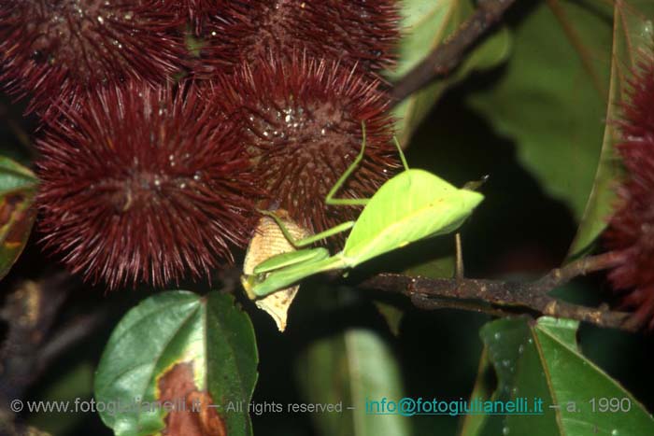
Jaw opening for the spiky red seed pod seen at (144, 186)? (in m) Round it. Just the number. 0.05
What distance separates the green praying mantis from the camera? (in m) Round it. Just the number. 0.25
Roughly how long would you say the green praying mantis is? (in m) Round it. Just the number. 0.05
